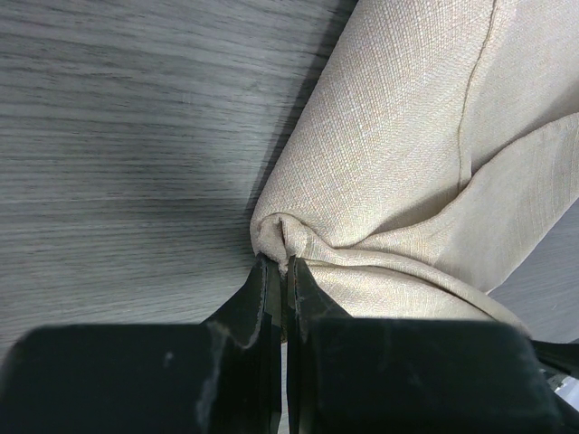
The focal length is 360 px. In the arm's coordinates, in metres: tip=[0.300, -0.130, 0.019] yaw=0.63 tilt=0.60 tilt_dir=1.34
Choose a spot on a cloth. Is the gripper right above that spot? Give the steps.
Cloth: pixel (425, 171)
Going straight down, the gripper lands at: (275, 254)
Gap right in the picture ~ 0.072 m
Gap up in the picture ~ 0.029 m
Picture right, in the arm's axes = (cos(yaw), sin(yaw)) = (cos(0.63), sin(0.63)) = (0.808, 0.589)
Picture up, in the arm's axes = (-sin(yaw), cos(yaw)) = (-0.589, 0.808)
Move = gap right * picture right + gap up * picture up = 0.072 * (0.808, 0.589) + 0.029 * (-0.589, 0.808) = (0.041, 0.066) m
New position = tip + move = (0.300, -0.130) + (0.041, 0.066) = (0.341, -0.064) m
Distance to move = sqrt(0.041**2 + 0.066**2) = 0.078 m
Lined up (within 0.02 m)? 0.078 >= 0.02, so no
